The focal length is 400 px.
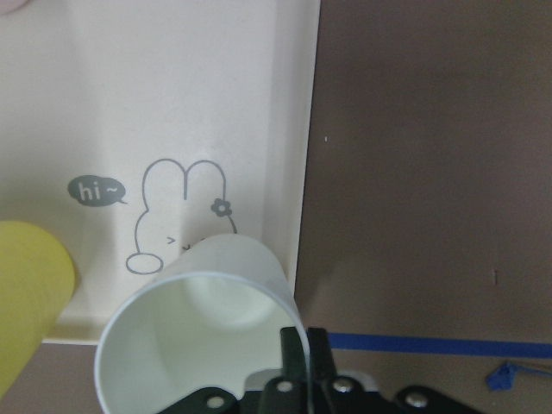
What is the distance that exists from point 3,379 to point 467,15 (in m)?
0.251

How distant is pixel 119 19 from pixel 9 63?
56mm

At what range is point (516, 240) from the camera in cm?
21.7

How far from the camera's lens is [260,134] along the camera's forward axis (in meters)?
0.195

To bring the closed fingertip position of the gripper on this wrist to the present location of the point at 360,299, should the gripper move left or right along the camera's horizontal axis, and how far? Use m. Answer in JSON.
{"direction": "right", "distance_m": 0.033}

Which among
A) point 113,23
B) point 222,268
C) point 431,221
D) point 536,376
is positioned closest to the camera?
point 222,268

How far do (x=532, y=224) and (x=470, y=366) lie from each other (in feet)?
0.297

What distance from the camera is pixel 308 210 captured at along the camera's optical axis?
20.9 centimetres

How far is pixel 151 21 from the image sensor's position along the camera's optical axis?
182mm

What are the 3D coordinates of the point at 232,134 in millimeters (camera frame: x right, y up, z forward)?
(-23, 35, 196)

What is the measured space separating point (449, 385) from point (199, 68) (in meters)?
0.226

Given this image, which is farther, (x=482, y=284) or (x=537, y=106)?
(x=482, y=284)

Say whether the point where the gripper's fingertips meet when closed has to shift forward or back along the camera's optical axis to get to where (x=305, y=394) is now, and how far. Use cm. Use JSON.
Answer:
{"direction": "back", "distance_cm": 4.8}

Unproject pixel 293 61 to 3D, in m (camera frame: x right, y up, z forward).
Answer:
(0.007, 0.068, 0.188)

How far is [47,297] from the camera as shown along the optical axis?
0.182 m

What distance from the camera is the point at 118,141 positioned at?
0.194 metres

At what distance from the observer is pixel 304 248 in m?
0.214

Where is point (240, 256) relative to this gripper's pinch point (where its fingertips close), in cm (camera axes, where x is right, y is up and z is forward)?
(-2.8, 3.8, 0.4)

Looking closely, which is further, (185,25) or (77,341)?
(77,341)

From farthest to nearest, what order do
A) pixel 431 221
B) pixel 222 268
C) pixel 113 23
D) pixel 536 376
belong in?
pixel 536 376
pixel 431 221
pixel 113 23
pixel 222 268

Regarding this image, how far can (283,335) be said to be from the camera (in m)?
0.151

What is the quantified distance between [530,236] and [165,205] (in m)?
0.197

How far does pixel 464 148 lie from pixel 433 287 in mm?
77

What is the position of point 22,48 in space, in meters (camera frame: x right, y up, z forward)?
(-0.118, 0.073, 0.182)

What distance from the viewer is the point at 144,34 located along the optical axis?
183 millimetres

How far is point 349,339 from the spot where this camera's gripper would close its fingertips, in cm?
7.4

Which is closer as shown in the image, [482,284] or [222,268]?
[222,268]
